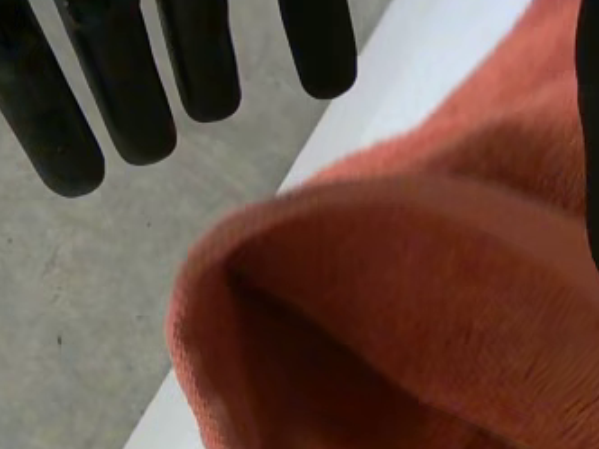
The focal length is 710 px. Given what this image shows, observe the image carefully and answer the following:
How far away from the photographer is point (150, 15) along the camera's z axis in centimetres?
67.8

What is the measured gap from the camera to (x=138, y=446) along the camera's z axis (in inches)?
23.58

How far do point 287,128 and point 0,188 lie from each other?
27.4cm

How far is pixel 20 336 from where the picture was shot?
0.614m

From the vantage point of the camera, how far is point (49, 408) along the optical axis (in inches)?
24.34

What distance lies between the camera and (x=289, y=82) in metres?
0.722

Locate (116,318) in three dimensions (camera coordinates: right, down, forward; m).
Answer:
(-0.167, 0.086, 0.644)

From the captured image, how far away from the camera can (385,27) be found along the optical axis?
0.717 meters

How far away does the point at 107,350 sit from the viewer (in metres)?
0.639

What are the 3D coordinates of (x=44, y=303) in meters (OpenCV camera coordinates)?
(-0.225, 0.070, 0.623)

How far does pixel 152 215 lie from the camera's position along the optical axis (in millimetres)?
663

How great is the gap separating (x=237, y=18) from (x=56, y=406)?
404 millimetres

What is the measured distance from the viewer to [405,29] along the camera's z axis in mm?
630

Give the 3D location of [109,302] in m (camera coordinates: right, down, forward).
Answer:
(-0.173, 0.071, 0.643)
